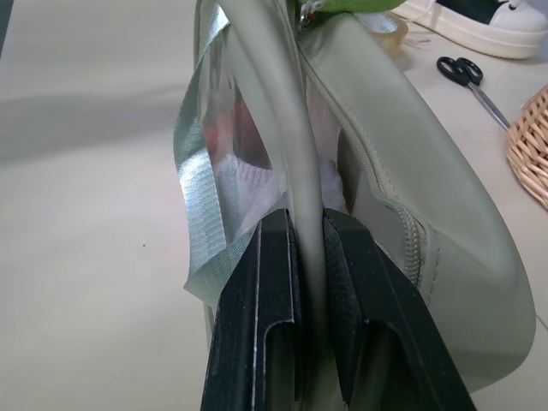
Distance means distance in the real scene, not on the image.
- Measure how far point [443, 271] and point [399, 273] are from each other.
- Around 2.5 cm.
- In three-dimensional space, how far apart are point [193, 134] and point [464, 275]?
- That's roughly 15.3 cm.
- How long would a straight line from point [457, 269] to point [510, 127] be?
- Somewhere around 37.7 cm.
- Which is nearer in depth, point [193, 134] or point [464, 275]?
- Point [464, 275] is closest.
